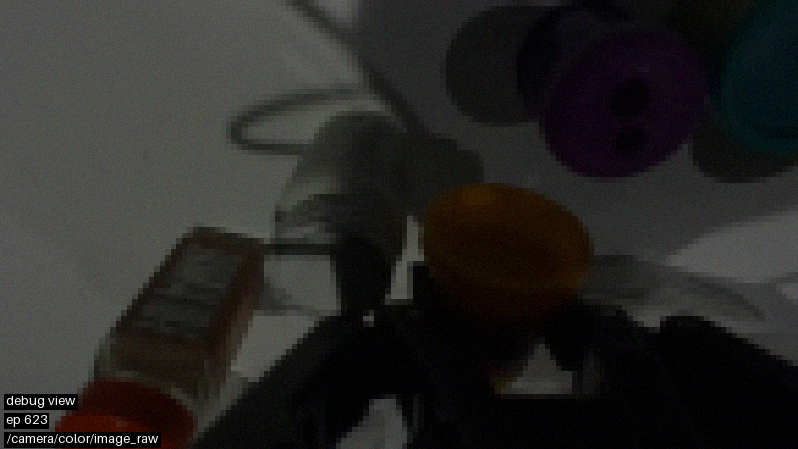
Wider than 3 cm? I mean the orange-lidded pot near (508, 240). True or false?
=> true
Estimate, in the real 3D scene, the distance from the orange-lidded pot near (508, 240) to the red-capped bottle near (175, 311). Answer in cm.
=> 13.8 cm
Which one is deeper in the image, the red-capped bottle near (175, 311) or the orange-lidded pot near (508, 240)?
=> the red-capped bottle
